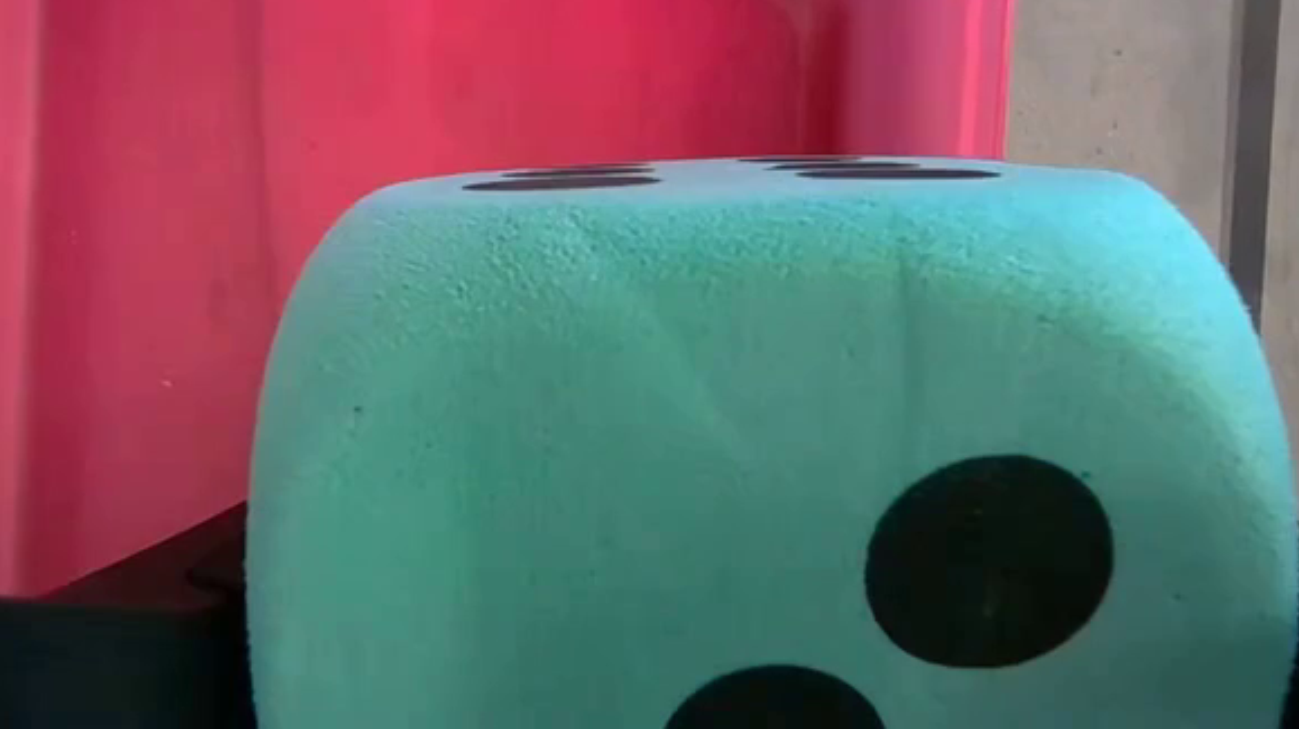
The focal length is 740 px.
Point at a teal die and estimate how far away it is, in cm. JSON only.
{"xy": [766, 440], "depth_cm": 5.1}
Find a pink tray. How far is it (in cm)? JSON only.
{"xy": [214, 75], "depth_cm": 15.6}
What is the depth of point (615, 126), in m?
0.17
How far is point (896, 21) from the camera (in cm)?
15.4
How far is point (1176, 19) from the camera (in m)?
1.18
